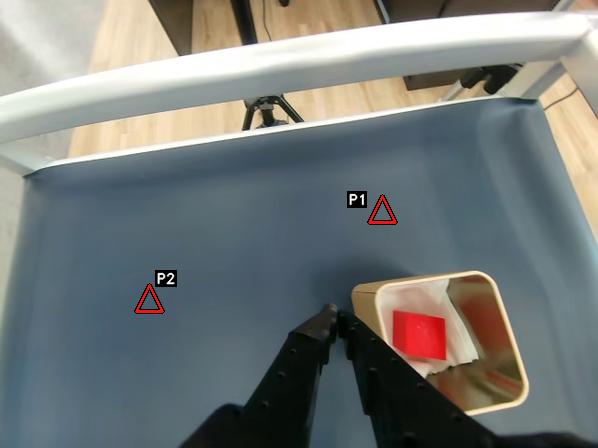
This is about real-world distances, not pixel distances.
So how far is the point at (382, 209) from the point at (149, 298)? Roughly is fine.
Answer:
16 centimetres or so.
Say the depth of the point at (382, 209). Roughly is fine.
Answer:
15 centimetres.
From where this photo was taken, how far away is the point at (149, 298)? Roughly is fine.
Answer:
Approximately 15 centimetres.
